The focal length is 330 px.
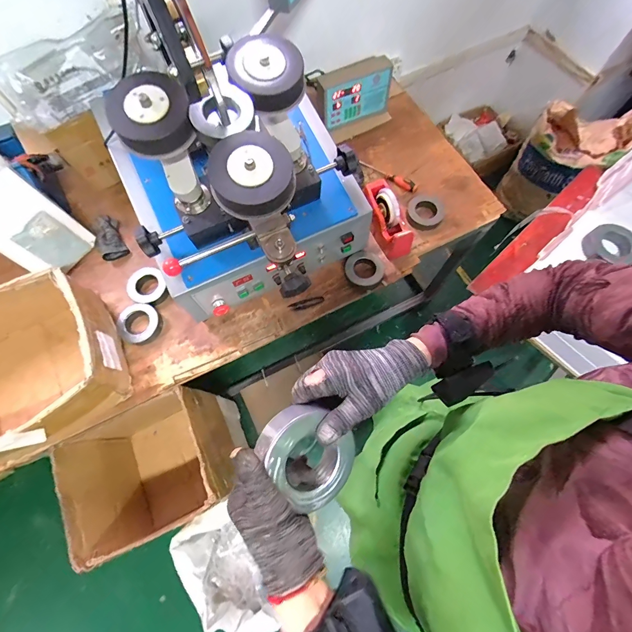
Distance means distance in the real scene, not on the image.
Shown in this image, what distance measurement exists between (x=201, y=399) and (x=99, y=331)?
34.6 cm

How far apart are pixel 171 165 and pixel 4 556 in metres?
1.746

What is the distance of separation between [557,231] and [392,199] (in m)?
0.497

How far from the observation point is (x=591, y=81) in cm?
133.9

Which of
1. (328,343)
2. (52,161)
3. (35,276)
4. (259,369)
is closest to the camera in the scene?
(35,276)

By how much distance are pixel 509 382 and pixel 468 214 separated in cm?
70.0

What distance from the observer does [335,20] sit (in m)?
1.172

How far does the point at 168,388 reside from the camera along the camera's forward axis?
818 millimetres

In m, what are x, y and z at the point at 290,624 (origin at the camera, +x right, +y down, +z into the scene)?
(-0.021, 0.254, 0.270)

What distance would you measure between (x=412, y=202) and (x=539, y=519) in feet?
3.073

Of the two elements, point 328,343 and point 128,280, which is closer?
point 128,280

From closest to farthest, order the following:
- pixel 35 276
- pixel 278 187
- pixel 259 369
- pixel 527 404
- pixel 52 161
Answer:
pixel 527 404 < pixel 278 187 < pixel 35 276 < pixel 52 161 < pixel 259 369

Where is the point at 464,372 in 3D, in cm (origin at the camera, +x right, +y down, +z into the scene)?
(17.3, 6.6, 38.1)

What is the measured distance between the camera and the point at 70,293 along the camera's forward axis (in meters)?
0.723

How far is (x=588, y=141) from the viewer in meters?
1.259

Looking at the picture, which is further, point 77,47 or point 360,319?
point 360,319

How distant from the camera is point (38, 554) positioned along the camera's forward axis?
1.357 metres

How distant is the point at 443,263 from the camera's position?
5.130 ft

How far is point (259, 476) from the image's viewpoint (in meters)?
0.295

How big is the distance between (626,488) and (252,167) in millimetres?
549

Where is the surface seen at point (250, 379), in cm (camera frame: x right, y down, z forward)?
(-28.2, 27.3, 140.5)

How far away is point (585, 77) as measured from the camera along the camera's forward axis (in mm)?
1296
